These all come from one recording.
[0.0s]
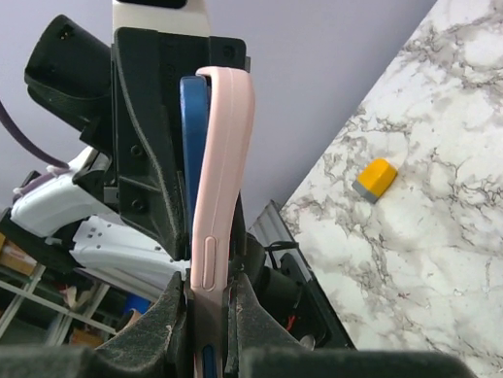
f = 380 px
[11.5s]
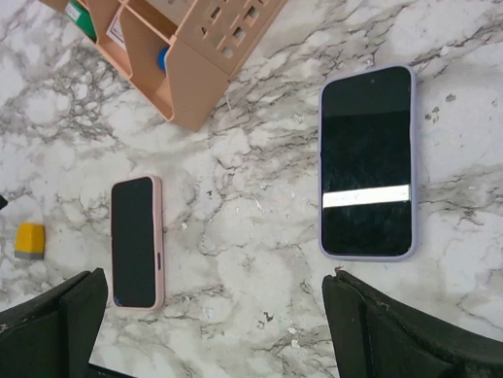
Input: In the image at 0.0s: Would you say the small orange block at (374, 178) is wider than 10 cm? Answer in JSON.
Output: {"answer": false}
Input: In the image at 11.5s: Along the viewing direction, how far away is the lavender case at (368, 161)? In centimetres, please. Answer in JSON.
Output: {"answer_cm": 29.8}
